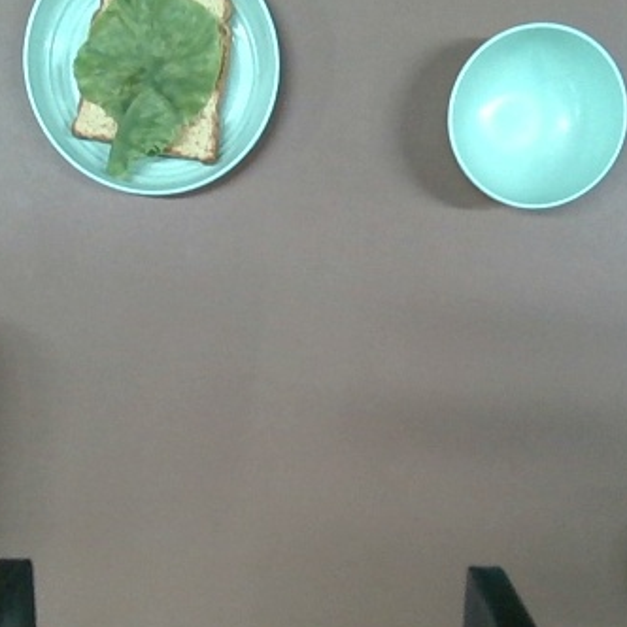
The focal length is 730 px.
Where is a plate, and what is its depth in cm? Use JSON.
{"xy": [57, 27], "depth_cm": 57.4}
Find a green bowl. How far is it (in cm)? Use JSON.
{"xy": [537, 121], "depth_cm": 58.9}
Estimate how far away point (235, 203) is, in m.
0.610
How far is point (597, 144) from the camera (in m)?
0.566
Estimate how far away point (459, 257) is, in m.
0.617
